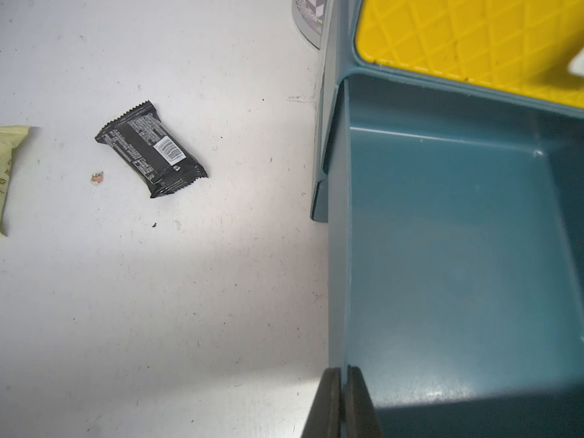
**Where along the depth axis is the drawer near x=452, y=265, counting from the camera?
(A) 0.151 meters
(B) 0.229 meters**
(A) 0.151 meters

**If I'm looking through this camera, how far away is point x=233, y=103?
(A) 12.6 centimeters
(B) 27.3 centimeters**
(B) 27.3 centimeters

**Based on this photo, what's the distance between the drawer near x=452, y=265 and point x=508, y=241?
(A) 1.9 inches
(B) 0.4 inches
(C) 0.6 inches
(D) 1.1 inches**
(A) 1.9 inches

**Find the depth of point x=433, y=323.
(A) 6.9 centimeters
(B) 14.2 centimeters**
(B) 14.2 centimeters

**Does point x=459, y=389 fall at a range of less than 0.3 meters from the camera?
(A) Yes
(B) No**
(A) Yes

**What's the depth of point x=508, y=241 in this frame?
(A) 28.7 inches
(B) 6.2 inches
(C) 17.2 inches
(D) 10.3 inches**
(B) 6.2 inches

